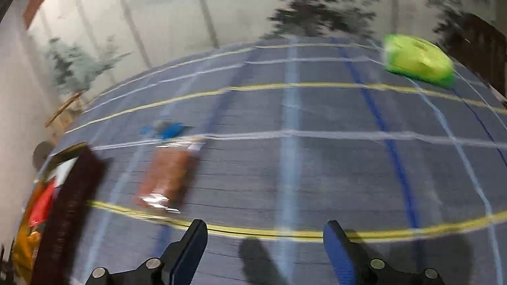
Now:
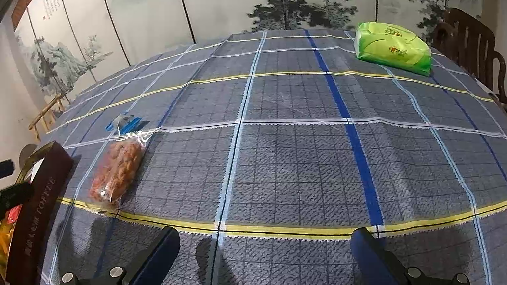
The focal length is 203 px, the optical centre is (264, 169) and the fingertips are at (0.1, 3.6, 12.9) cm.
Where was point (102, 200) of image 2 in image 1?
[153, 207]
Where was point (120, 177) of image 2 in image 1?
[173, 185]
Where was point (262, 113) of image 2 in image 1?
[309, 125]
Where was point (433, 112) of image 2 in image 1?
[456, 126]
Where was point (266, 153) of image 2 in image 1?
[318, 164]
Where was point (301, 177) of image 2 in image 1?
[351, 187]
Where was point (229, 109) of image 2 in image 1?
[276, 119]
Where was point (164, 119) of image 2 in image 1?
[209, 126]
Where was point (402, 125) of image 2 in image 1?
[432, 140]
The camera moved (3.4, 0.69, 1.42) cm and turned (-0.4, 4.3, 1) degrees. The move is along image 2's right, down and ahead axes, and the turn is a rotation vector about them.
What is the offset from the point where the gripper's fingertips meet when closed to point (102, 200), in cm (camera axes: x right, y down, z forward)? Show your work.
Same point in image 1: (153, 207)
Lens distortion: too large to triangulate
Depth by eye ≈ 13.8 cm
Right of the camera ≈ -14.6 cm
Down from the camera ≈ 2.8 cm
From the fingertips = (right, down, depth) − fingertips = (-14.6, 2.8, 13.8) − (0.1, 3.6, 12.9) = (-14.7, -0.8, 0.9) cm
Between the fingers? no
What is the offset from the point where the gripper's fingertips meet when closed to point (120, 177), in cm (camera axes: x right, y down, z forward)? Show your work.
Same point in image 1: (173, 185)
Lens distortion: too large to triangulate
Depth by eye ≈ 14.8 cm
Right of the camera ≈ -12.9 cm
Down from the camera ≈ 0.8 cm
From the fingertips = (right, down, depth) − fingertips = (-12.9, 0.8, 14.8) − (0.1, 3.6, 12.9) = (-13.0, -2.8, 1.9) cm
Between the fingers? no
